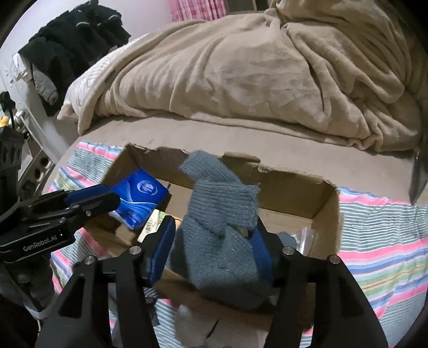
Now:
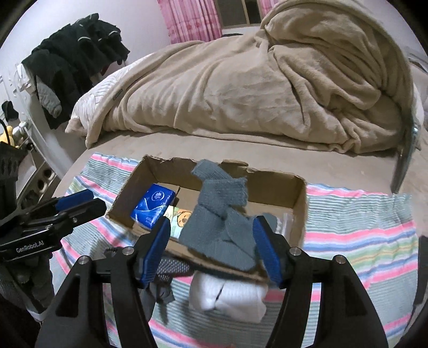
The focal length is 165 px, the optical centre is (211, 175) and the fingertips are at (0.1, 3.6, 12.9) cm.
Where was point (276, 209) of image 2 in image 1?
[292, 220]
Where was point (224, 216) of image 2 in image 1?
[222, 235]
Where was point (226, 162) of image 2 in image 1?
[229, 155]
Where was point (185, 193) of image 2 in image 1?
[178, 190]
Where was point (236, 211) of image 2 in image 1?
[238, 234]
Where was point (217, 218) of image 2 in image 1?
[212, 236]
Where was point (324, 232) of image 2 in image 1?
[346, 250]
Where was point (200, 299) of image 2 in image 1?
[189, 334]
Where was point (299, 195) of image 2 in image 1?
[324, 205]
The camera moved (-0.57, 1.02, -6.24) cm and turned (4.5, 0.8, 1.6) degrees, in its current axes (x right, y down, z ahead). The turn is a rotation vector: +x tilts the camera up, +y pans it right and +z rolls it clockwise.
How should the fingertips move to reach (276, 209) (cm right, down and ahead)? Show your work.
Match in image 1: (292, 220)
Lens distortion: large, but it has little effect on this depth
Without the rotation = (292, 220) rotated by (-4.5, -0.8, -1.6) degrees = (293, 232)
Disparity in y = 232 - 209 = 23 px
Pixels from centre = 232 - 175 = 57 px
Depth = (focal length * move down - pixels from centre * move ahead) / disparity = (165 * 1.02 - 57 * (-6.24)) / 23 = (168.3 - (-355.68)) / 23 = 523.98 / 23 = 22.8 cm
Right of the camera: about 9.6 cm
Down from the camera: about 5.1 cm
From the fingertips = (right, down, depth) - fingertips = (9.6, 5.1, 22.8) - (0.1, 3.6, 12.9) = (9.5, 1.5, 9.9) cm
Between the fingers? no
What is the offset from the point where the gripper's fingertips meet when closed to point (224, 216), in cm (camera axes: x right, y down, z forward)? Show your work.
Match in image 1: (222, 235)
Lens distortion: small
Without the rotation = (222, 235) rotated by (-4.5, -0.8, -1.6) degrees = (222, 250)
Disparity in y = 250 - 216 = 34 px
Pixels from centre = 250 - 175 = 75 px
Depth = (focal length * move down - pixels from centre * move ahead) / disparity = (165 * 1.02 - 75 * (-6.24)) / 34 = (168.3 - (-468)) / 34 = 636.3 / 34 = 18.7 cm
Right of the camera: about 1.5 cm
Down from the camera: about 4.8 cm
From the fingertips = (right, down, depth) - fingertips = (1.5, 4.8, 18.7) - (0.1, 3.6, 12.9) = (1.4, 1.2, 5.8) cm
Between the fingers? no
